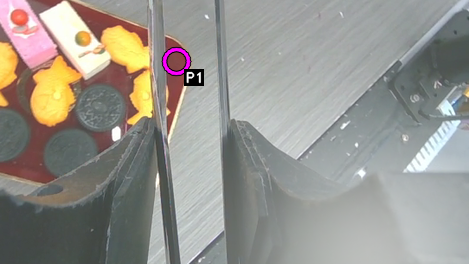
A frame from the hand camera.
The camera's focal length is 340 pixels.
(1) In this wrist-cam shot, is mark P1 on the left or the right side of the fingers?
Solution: Pretty sure it's left.
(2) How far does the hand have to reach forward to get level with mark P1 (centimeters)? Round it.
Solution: That'd be 16 centimeters.
